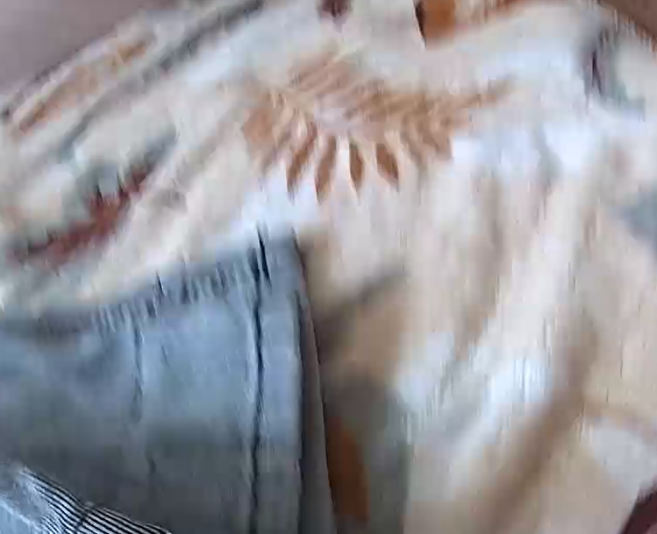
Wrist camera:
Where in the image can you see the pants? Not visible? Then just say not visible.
(31, 413)
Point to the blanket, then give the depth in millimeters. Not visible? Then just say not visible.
(539, 289), 186 mm
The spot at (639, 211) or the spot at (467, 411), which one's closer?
The spot at (467, 411).
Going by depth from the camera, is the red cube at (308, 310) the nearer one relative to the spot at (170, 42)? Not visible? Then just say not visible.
not visible
